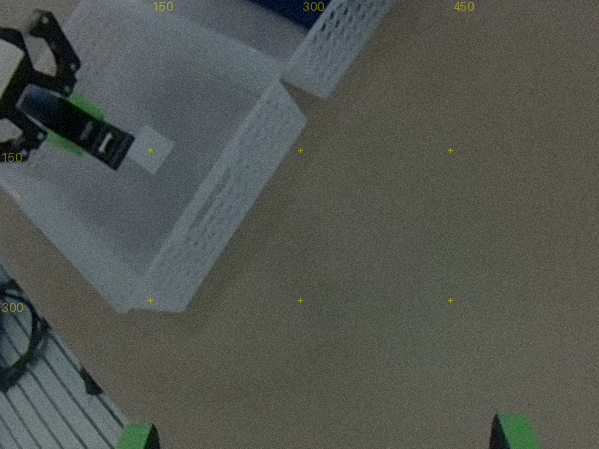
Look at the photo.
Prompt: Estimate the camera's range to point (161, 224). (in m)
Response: Roughly 0.536 meters from the viewpoint.

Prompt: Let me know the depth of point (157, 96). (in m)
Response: Approximately 0.587 meters.

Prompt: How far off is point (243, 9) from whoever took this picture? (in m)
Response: Around 0.573 meters.

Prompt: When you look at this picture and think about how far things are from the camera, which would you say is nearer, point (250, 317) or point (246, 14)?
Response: Closer: point (250, 317)

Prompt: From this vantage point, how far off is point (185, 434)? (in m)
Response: About 0.464 meters from the camera.

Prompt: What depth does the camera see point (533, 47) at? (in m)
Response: Maybe 0.431 meters.

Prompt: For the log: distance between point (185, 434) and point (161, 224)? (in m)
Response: Straight line: 0.185 meters.

